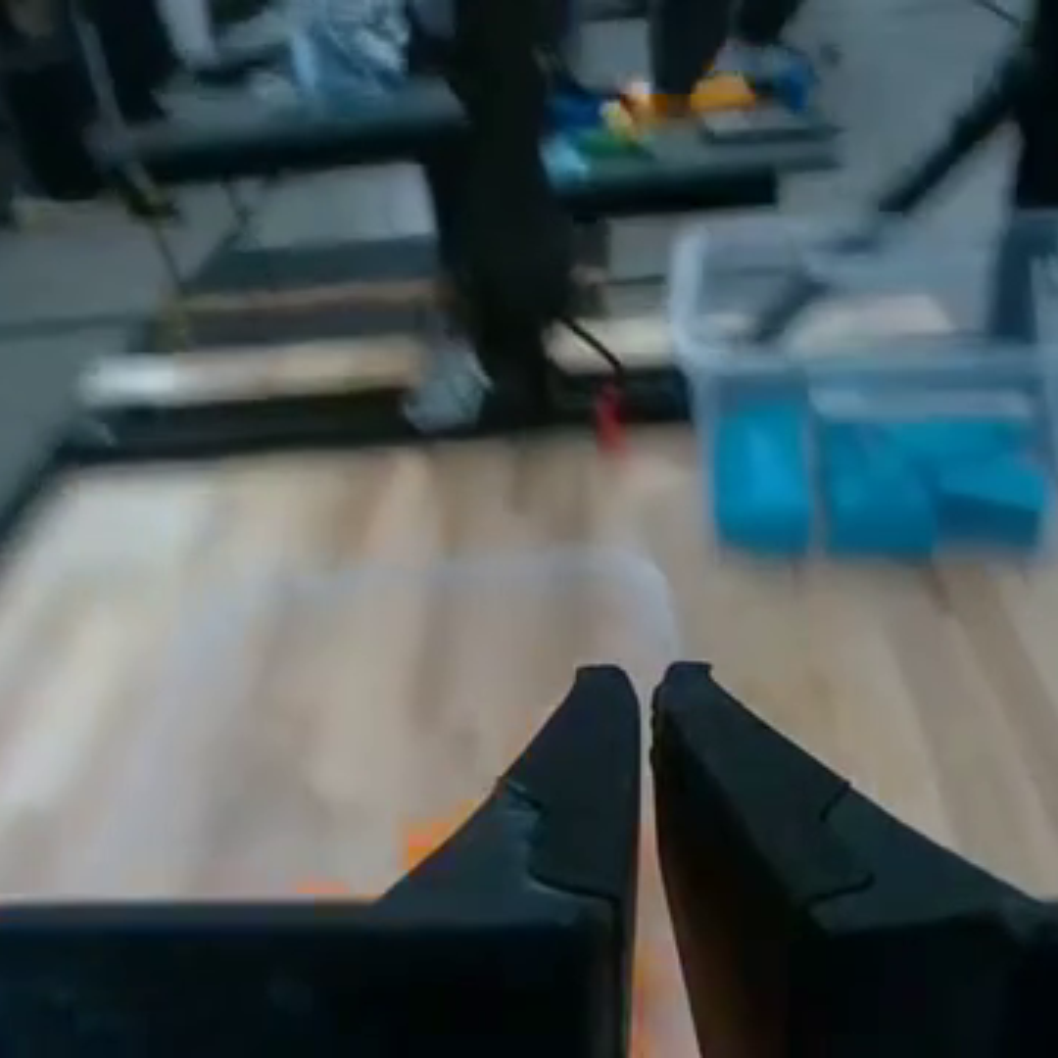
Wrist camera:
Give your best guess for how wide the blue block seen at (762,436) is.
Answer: About 0.06 m
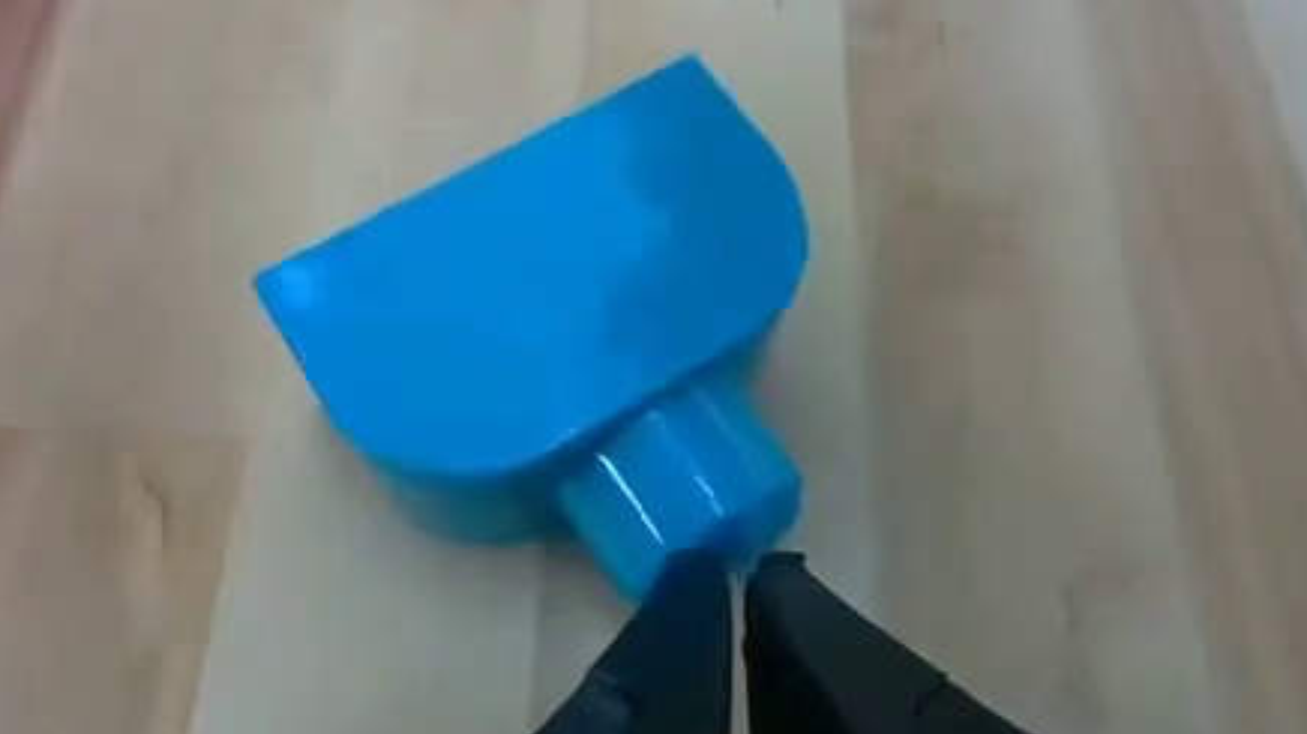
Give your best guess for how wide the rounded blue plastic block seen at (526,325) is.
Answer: About 0.05 m
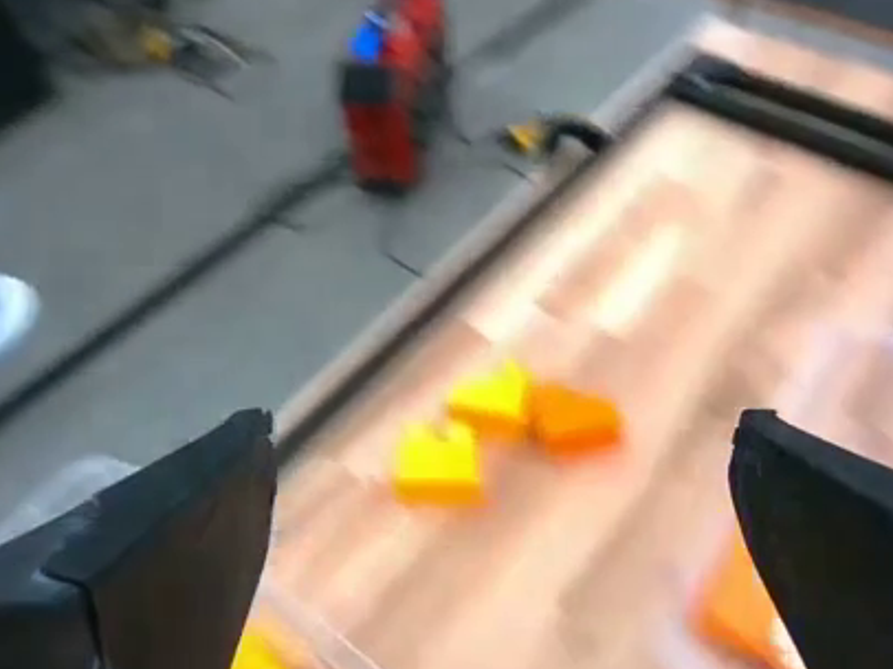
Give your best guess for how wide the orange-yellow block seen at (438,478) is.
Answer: About 0.06 m
